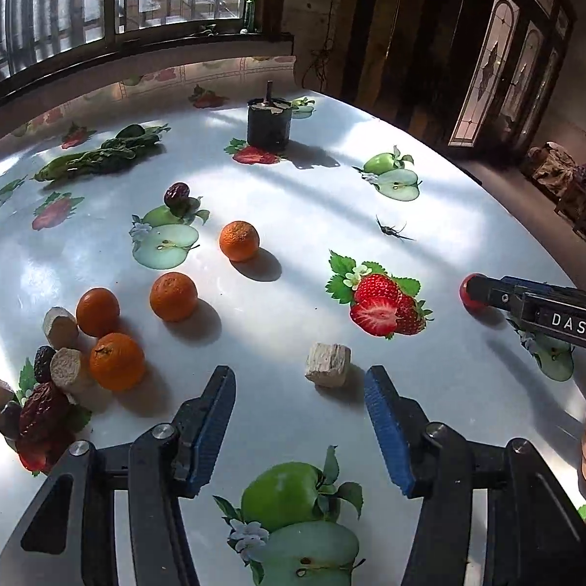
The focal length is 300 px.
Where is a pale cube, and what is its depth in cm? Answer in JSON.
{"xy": [327, 364], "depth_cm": 16.3}
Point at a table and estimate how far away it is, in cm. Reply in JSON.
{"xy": [282, 277], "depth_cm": 22.7}
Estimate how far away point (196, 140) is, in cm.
36.7
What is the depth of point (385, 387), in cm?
9.9
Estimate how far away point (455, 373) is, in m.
0.189
